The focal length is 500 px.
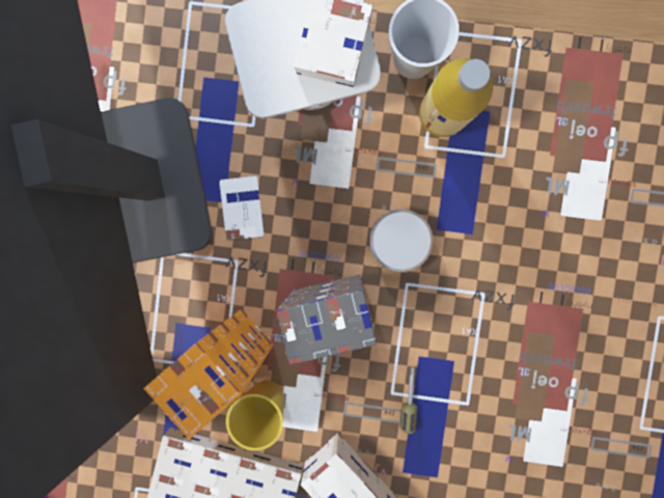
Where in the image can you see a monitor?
[78,244]

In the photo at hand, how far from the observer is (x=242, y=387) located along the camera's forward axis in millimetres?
528

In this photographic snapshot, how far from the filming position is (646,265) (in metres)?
0.699

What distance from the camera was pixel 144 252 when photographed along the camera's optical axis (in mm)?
716

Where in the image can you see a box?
[326,320]

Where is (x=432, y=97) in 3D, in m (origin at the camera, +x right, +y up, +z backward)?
(0.118, 0.179, -0.592)

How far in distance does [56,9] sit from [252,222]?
339mm

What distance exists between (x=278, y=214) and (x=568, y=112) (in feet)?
1.400

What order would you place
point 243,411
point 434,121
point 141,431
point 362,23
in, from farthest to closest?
point 141,431
point 243,411
point 434,121
point 362,23

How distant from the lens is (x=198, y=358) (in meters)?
0.512

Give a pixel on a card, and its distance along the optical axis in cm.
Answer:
(242,208), 71.7 cm

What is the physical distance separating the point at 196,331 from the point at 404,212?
34.4 centimetres

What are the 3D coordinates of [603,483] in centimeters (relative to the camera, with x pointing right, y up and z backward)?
(38.8, -33.6, -71.6)

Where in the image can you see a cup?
(257, 416)

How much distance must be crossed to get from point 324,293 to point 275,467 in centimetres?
28.5

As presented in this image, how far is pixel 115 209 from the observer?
611 mm

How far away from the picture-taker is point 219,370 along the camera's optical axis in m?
0.512

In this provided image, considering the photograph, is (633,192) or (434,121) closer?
(434,121)

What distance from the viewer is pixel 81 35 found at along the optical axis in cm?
60.8

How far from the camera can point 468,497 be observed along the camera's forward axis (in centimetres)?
72.5

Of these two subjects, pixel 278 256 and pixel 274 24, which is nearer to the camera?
pixel 274 24
